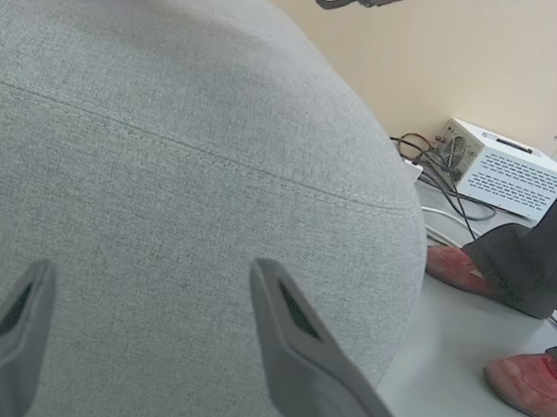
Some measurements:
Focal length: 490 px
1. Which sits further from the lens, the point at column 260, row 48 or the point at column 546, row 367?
point at column 546, row 367
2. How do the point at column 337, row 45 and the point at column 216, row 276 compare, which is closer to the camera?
point at column 216, row 276
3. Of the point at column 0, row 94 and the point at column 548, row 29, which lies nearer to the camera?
point at column 0, row 94
